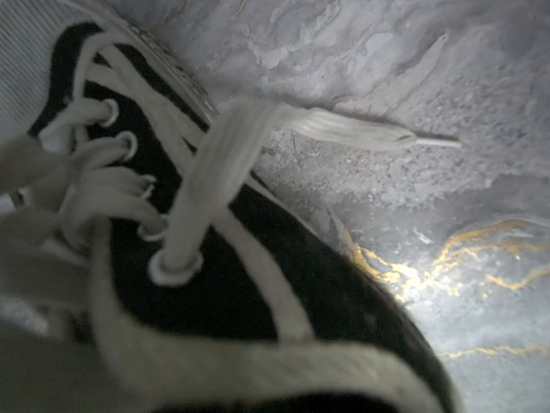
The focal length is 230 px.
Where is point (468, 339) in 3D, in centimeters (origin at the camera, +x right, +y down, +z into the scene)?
(8.1, 5.2, 10.8)

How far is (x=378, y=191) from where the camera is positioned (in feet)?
0.33

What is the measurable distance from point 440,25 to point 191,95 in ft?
0.32

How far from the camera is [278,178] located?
10.6cm

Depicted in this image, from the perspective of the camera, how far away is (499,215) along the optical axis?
0.317 feet

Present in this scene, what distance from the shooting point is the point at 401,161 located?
9.7cm

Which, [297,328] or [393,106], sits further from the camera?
[393,106]

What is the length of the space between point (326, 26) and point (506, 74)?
6.6cm

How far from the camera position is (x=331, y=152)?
3.95 inches

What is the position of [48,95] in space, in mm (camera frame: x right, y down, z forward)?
(-108, -49, 99)

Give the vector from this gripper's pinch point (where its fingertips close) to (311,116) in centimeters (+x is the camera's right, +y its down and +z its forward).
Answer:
(2.4, -8.2, 0.1)

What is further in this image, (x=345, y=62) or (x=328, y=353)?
(x=345, y=62)

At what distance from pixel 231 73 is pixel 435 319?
0.13 meters

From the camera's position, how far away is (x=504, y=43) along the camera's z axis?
85 millimetres

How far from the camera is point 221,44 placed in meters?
0.10

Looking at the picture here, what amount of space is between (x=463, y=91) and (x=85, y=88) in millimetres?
154

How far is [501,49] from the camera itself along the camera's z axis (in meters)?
0.09

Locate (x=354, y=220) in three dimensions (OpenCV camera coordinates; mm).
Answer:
(34, 5, 105)

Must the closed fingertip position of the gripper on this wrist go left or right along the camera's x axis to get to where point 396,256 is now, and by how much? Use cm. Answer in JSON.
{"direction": "right", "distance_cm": 6.0}

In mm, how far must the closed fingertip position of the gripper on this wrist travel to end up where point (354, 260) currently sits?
51

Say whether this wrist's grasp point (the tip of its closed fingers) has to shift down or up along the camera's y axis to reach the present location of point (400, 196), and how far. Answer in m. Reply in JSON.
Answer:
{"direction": "up", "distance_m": 0.050}

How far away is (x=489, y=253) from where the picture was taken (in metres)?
0.10

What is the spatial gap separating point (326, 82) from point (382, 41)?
0.02m

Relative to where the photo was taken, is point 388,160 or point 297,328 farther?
point 388,160

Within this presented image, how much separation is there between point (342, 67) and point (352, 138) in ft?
0.09
